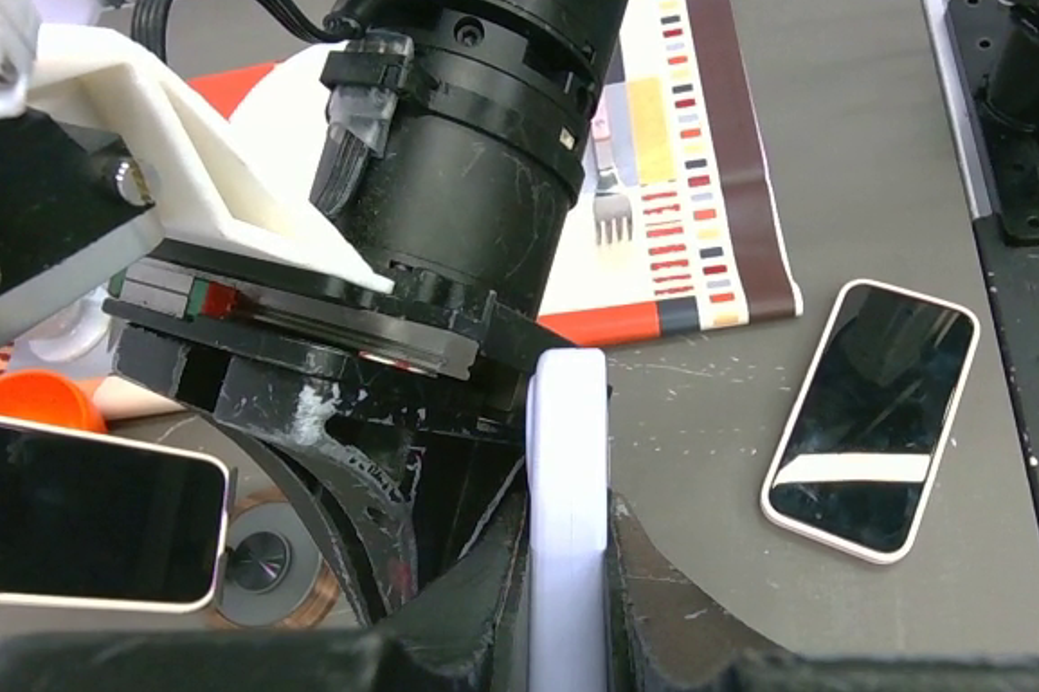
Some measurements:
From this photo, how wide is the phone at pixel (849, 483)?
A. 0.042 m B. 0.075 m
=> B.
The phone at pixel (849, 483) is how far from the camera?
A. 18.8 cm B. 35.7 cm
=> B.
